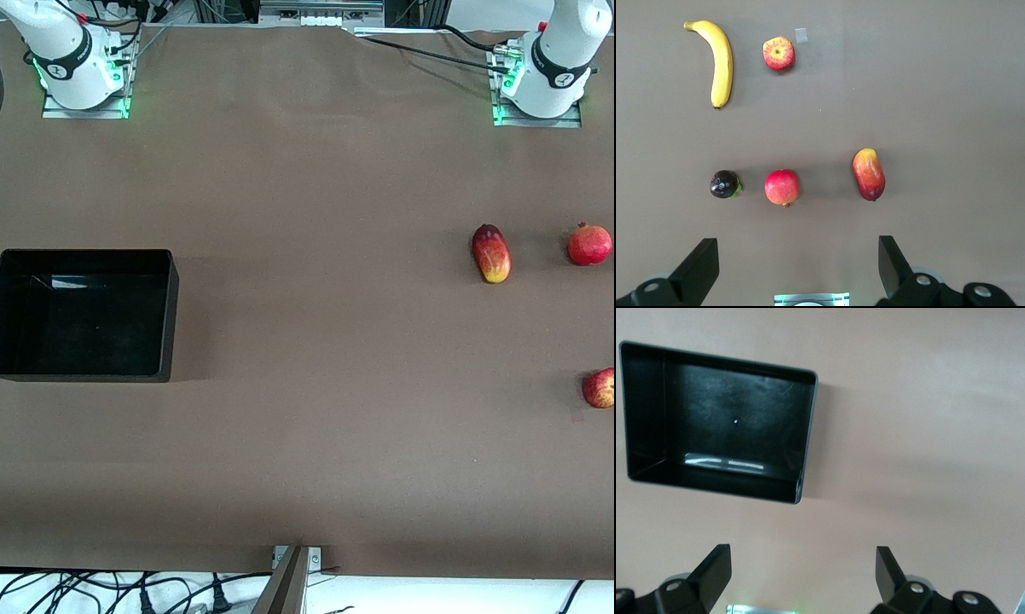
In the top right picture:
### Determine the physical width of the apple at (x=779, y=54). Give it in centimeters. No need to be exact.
6 cm

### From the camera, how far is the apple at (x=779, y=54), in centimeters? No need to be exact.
55 cm

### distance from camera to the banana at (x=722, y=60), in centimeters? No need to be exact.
57 cm

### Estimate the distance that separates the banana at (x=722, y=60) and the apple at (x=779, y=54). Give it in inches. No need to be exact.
5 in

